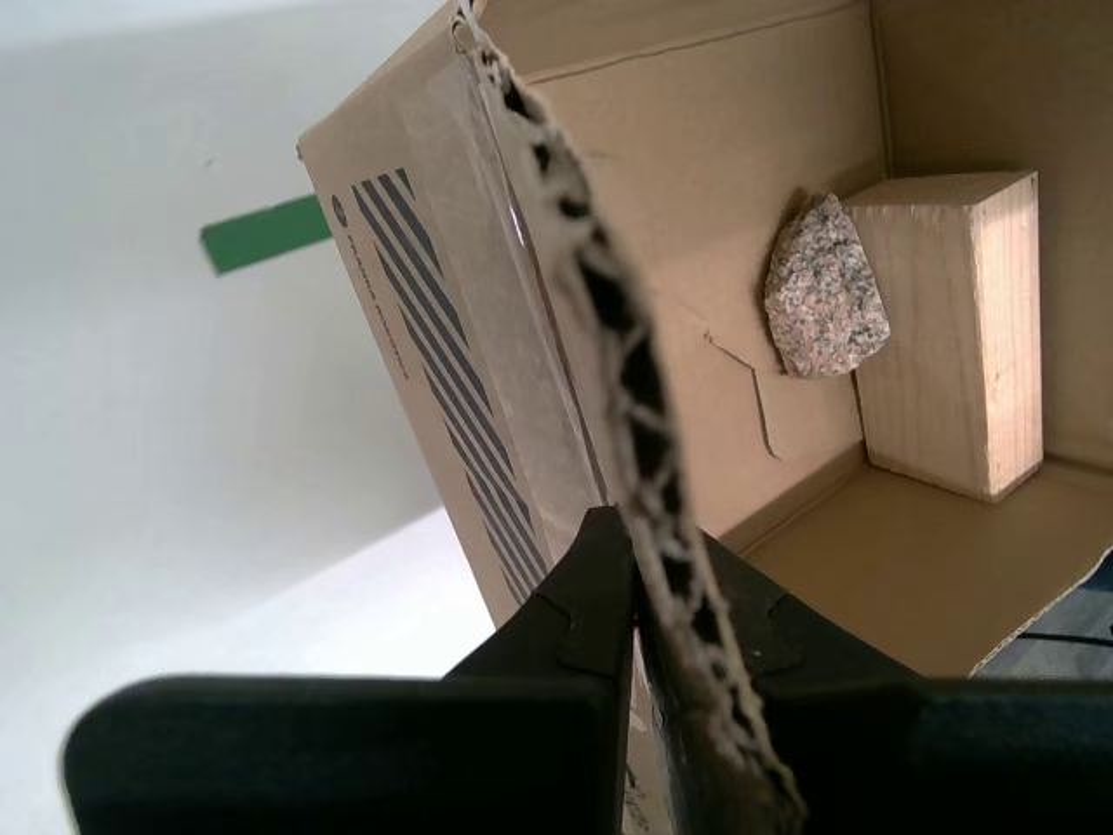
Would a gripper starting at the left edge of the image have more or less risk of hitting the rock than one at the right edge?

Less

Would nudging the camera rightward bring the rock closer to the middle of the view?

Yes

